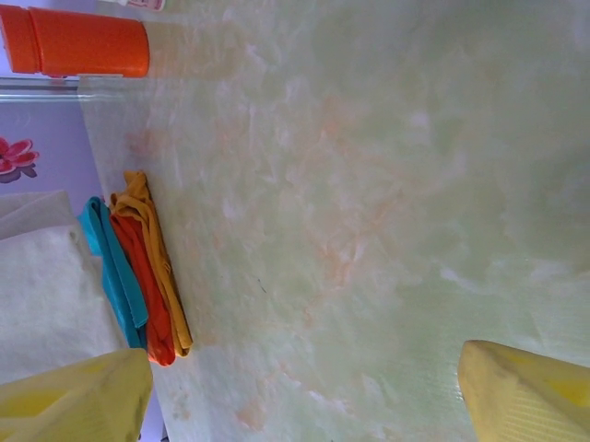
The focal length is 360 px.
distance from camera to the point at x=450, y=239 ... 0.140 m
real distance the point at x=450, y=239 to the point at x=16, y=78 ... 0.794 m
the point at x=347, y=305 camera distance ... 0.195 m
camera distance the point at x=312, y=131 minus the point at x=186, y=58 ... -0.096 m
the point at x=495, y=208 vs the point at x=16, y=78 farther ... the point at x=16, y=78
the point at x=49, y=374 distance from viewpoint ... 0.076 m
